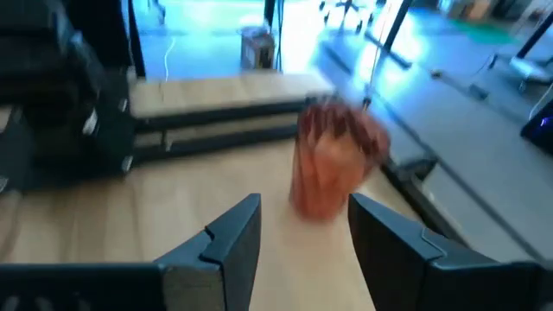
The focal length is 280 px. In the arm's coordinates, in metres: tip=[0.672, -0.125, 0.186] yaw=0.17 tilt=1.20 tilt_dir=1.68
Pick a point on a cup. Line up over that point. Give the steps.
Cup: at (333, 164)
Where the gripper would land: below the picture
Gap right in the picture ≈ 0.052 m
Gap up in the picture ≈ 0.121 m
Picture right, in the arm's axes = (cos(yaw), sin(yaw)) = (cos(0.17), sin(0.17)) = (0.986, 0.169)
Picture up, in the arm's axes = (-sin(yaw), cos(yaw)) = (-0.169, 0.986)
Move = gap right * picture right + gap up * picture up = 0.052 * (0.986, 0.169) + 0.121 * (-0.169, 0.986) = (0.031, 0.128) m
New position = tip + move = (0.672, -0.125) + (0.031, 0.128) = (0.703, 0.003) m
Distance to move = sqrt(0.031^2 + 0.128^2) = 0.132 m
Lined up before the move (within 0.02 m)? 0.132 >= 0.02, so no
